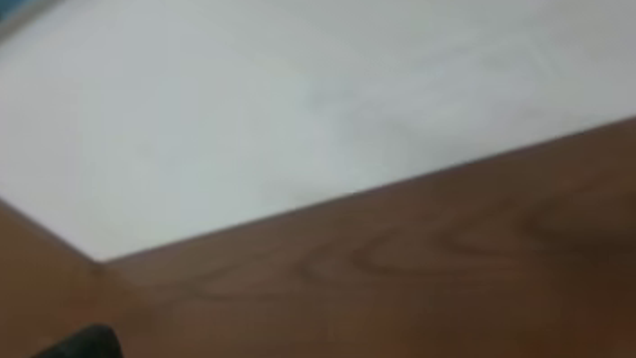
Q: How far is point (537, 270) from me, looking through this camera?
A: 498 millimetres.
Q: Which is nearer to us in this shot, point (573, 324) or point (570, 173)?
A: Point (573, 324).
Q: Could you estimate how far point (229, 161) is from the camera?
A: 763 millimetres.
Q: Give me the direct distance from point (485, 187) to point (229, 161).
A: 329 millimetres.
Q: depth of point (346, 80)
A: 609 millimetres.
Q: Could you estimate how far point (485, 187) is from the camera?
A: 605 millimetres.
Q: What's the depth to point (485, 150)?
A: 625 millimetres.
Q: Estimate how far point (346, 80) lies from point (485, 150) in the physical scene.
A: 170 millimetres.
